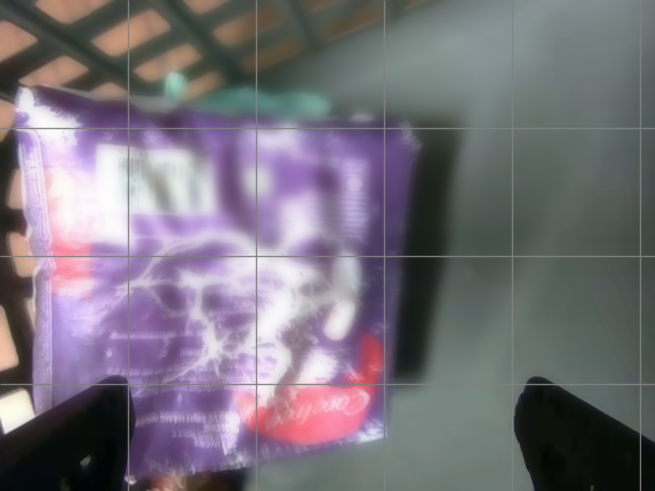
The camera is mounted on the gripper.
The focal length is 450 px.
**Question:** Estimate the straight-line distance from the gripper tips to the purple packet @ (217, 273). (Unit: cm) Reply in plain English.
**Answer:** roughly 5.8cm

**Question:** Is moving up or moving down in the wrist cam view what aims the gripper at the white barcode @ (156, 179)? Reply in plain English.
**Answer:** Looks like up.

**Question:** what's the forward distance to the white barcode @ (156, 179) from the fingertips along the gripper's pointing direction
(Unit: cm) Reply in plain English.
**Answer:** Looks like 5.3cm.

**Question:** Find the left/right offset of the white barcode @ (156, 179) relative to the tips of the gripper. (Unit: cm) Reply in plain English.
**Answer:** I'd say 4.8cm left.

